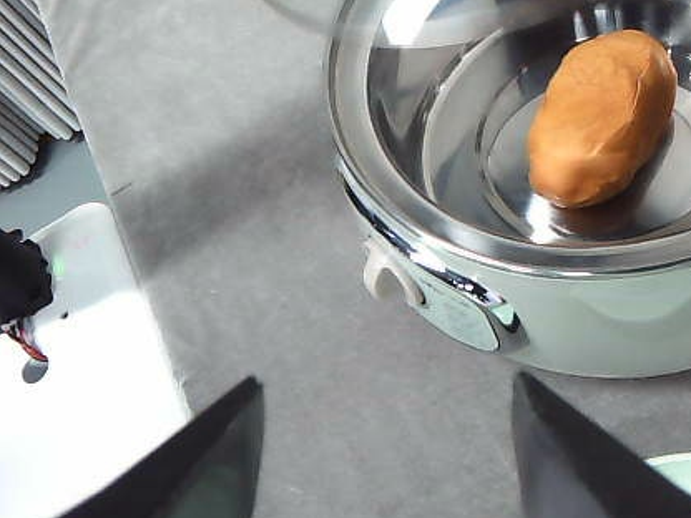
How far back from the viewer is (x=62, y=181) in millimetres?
1691

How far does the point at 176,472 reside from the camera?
94 mm

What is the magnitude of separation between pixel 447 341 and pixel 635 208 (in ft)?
0.403

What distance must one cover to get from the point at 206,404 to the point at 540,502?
36.4cm

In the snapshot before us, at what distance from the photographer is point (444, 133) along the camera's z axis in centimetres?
41.6

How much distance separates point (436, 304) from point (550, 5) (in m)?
0.190

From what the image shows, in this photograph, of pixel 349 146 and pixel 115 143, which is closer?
pixel 349 146

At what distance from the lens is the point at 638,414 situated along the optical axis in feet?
1.195

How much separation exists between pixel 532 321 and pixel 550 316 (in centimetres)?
1.0

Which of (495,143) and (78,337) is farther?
(78,337)

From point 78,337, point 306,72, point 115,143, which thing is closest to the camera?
point 78,337

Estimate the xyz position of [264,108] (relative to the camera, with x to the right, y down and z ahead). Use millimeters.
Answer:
(-58, -108, 536)

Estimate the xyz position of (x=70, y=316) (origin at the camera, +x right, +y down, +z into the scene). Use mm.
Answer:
(-183, 38, 516)

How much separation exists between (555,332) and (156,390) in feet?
0.856

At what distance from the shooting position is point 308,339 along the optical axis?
0.445 m

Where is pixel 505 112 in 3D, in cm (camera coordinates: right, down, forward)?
(9.1, -8.3, 41.7)

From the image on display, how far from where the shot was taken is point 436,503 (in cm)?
38.1

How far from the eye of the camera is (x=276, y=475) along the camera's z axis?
41.7 centimetres

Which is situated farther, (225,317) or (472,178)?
(225,317)

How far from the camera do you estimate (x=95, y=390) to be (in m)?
0.482

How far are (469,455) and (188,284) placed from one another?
8.40 inches

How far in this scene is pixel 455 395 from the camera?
40.0 cm

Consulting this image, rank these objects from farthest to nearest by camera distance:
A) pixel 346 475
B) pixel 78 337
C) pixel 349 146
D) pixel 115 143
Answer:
pixel 115 143 > pixel 78 337 > pixel 346 475 > pixel 349 146
